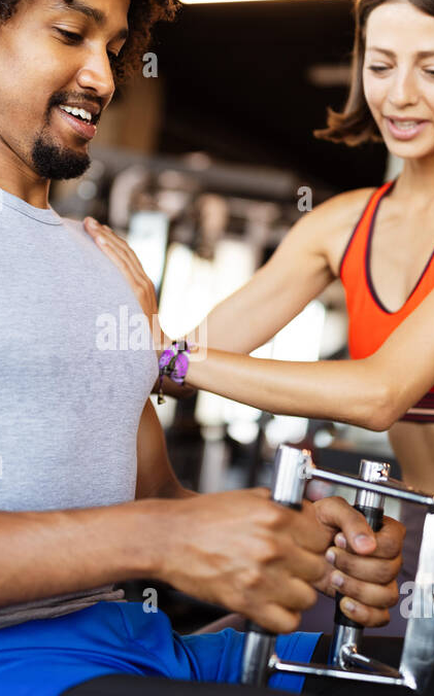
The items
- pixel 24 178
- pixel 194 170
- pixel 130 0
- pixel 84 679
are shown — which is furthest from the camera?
pixel 194 170

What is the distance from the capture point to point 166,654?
1.15m

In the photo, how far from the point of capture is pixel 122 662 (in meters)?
1.06

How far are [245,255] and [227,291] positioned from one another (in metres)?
0.27

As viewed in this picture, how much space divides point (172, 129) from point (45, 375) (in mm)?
10254

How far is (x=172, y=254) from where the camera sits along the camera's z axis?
6293 millimetres

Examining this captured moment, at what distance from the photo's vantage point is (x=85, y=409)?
3.87 ft

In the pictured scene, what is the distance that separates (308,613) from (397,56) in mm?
816

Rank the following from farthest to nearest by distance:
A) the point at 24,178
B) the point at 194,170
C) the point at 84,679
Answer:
the point at 194,170 > the point at 24,178 > the point at 84,679

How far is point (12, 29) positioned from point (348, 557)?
0.78 m

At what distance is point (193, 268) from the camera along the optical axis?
260 inches

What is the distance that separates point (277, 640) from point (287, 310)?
0.75 metres

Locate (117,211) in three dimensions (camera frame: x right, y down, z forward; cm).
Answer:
(-57, -78, 622)

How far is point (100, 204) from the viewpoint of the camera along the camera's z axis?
6340mm

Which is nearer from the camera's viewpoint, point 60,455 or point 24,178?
point 60,455

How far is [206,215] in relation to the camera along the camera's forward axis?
6595 millimetres

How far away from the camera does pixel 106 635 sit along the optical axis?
109 centimetres

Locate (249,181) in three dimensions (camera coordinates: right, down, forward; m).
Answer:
(0.20, -1.02, 6.74)

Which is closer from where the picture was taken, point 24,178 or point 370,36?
point 24,178

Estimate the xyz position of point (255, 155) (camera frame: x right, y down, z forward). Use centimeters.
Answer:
(44, -224, 1277)

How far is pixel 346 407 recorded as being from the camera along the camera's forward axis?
1444 millimetres

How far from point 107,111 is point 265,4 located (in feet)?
6.55

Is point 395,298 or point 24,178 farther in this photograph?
point 395,298
